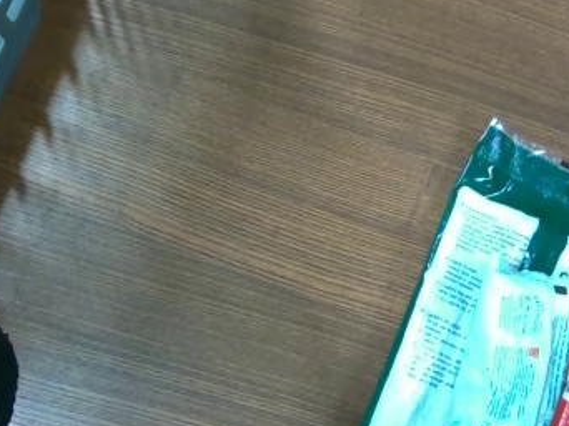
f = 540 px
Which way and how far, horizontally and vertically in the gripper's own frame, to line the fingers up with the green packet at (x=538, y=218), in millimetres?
Right 145 mm; down 101 mm
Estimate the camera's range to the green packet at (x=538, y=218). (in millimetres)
324 mm
